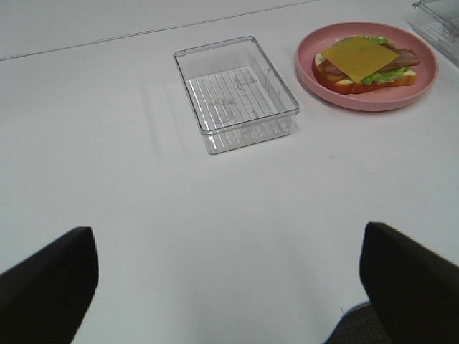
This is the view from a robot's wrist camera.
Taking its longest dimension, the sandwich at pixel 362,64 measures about 16 cm.
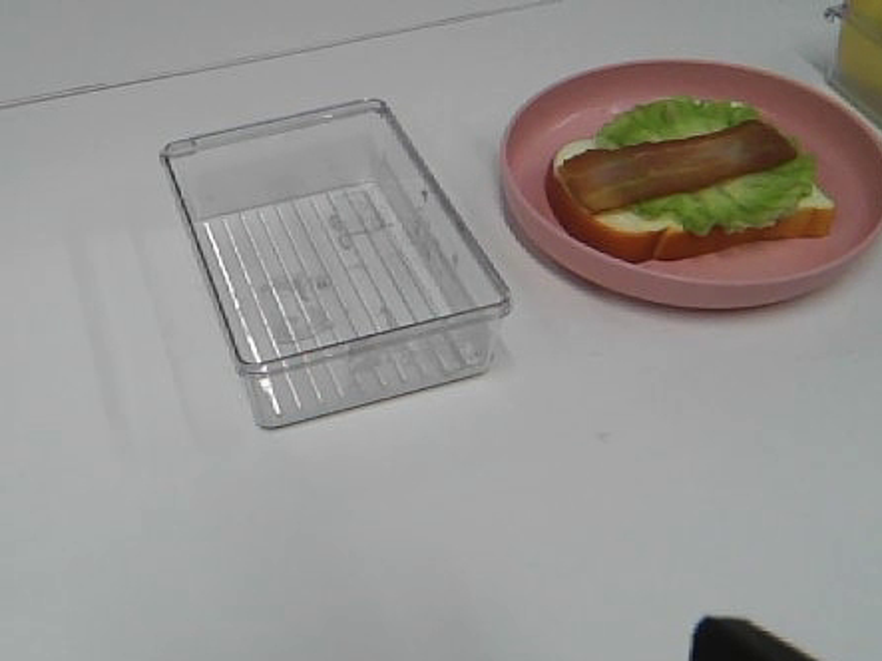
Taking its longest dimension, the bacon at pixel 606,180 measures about 12 cm.
